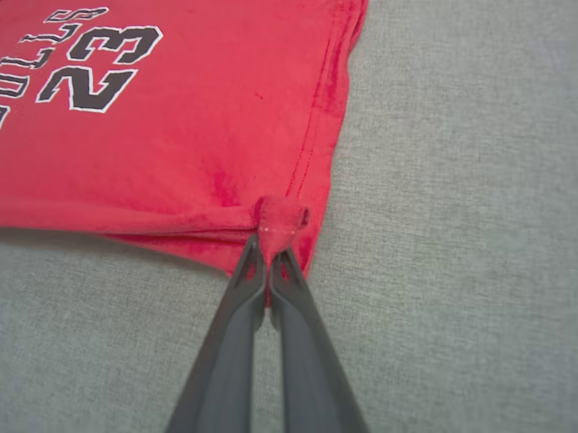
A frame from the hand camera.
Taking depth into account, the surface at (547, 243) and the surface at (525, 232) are 0.010 meters apart.
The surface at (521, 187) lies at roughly 0.151 meters from the camera.
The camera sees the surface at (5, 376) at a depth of 0.142 meters.
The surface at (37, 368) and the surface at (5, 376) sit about 0.023 meters from each other.
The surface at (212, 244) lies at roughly 0.141 meters from the camera.
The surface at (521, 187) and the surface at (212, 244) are 0.151 meters apart.
